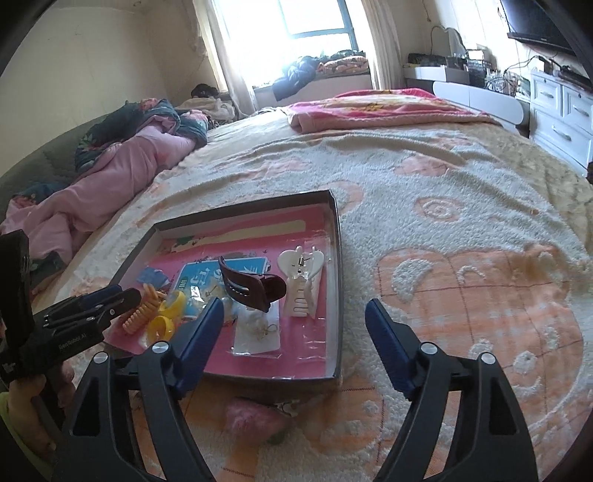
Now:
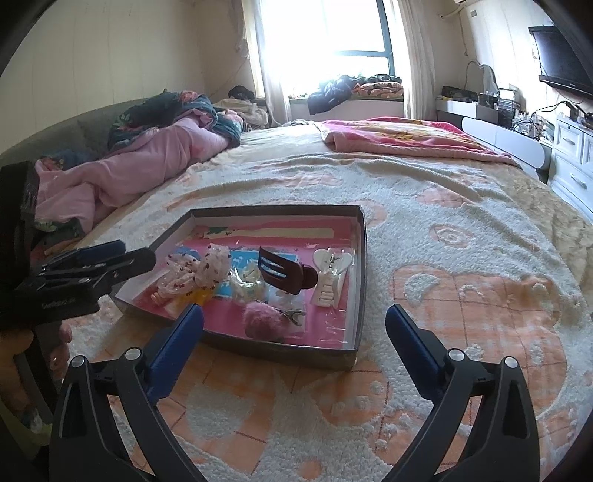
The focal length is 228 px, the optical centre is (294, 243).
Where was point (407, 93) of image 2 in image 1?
[373, 65]
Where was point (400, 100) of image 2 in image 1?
[367, 73]
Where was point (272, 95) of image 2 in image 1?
[235, 87]
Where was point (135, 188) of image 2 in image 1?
[107, 208]
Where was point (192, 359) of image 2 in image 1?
hidden
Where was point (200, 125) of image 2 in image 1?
[163, 131]
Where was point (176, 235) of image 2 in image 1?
[144, 254]
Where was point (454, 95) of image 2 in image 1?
[421, 61]
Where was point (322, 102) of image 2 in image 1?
[287, 87]
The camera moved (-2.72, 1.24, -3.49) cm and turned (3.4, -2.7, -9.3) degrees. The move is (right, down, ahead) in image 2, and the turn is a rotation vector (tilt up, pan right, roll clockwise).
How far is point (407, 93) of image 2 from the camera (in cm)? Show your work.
In image 1: (373, 65)
Lens distortion: too large to triangulate
Depth by eye ≈ 199.0 cm
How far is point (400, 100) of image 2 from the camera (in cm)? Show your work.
In image 1: (367, 73)
Lens distortion: too large to triangulate
Depth by eye ≈ 212.4 cm
